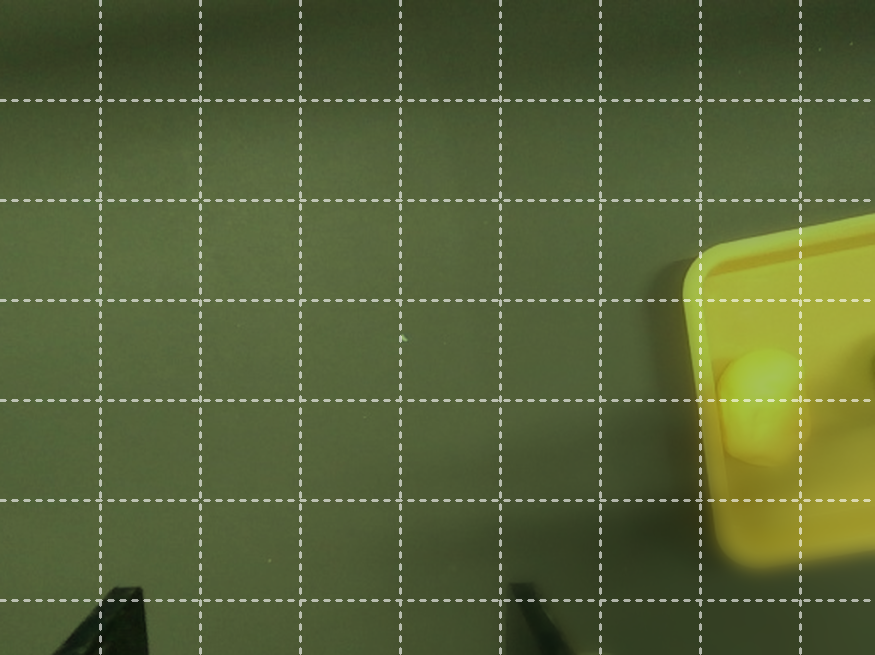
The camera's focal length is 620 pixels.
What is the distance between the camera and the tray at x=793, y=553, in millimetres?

~497 mm

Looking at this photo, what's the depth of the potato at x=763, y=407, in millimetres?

~460 mm

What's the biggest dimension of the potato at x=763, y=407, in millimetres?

~91 mm

